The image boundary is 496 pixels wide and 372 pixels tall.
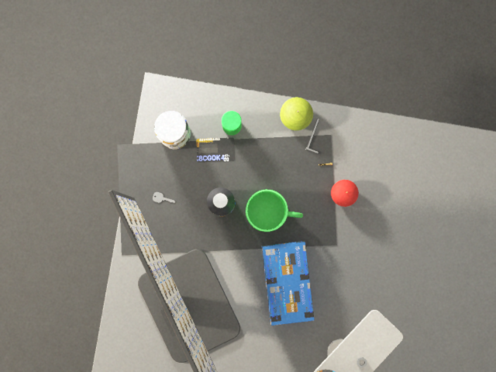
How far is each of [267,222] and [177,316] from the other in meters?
0.439

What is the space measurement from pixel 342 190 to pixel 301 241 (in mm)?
149

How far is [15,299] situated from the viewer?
2.686 meters

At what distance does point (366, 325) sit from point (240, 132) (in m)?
0.528

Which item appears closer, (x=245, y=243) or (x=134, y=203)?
(x=134, y=203)

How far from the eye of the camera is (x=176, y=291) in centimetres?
176.0

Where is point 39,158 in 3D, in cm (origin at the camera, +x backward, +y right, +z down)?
(-271.3, -66.1, -8.7)

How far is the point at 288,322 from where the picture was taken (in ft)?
6.137

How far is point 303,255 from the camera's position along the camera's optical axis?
6.166 feet

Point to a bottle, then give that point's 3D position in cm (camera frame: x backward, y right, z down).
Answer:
(221, 201), at (-179.0, -5.6, 3.3)

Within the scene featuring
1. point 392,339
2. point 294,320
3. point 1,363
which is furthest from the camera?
point 1,363

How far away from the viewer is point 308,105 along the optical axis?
1908 millimetres

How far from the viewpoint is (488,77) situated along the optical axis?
8.997 ft

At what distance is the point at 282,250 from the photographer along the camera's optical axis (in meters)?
1.879

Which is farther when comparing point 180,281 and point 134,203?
point 180,281

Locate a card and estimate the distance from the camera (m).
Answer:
(215, 149), 1.955 m

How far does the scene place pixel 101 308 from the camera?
268.7cm

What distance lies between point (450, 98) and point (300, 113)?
100.4 cm

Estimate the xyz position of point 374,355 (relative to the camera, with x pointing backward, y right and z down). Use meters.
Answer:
(-1.754, 0.260, 0.348)
